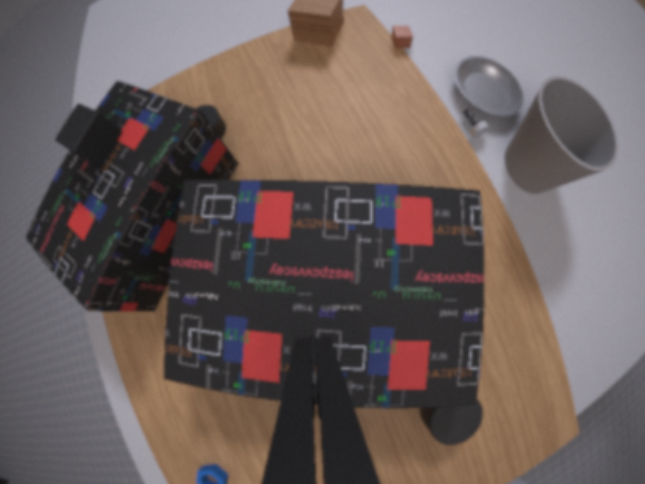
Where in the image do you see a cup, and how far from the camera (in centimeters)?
(576, 129), 21.0 centimeters

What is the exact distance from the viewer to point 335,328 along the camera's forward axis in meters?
0.18

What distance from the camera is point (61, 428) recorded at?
1079mm

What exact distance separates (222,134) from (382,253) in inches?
7.71

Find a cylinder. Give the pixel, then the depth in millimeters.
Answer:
(453,422), 192 millimeters

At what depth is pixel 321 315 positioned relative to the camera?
0.589 ft

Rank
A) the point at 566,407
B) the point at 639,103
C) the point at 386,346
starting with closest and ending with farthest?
1. the point at 386,346
2. the point at 566,407
3. the point at 639,103

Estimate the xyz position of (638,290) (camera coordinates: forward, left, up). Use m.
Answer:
(0.226, -0.352, -0.057)

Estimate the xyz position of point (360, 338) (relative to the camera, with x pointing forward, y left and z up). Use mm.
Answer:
(175, -22, -55)

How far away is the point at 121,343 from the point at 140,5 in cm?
50.4

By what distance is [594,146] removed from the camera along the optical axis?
0.19m

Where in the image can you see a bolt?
(476, 126)

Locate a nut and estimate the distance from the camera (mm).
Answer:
(208, 481), 219 mm

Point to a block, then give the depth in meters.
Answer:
(89, 135), 0.162 meters

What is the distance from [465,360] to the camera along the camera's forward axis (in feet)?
0.55

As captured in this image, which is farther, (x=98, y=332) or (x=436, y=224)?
(x=98, y=332)

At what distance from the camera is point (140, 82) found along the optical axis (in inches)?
12.29

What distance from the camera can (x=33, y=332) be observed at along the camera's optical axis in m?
1.19

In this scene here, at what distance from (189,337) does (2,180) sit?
258.7cm

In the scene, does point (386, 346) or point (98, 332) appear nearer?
point (386, 346)

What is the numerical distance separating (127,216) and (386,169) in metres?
0.21

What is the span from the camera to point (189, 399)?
239mm

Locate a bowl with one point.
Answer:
(489, 86)
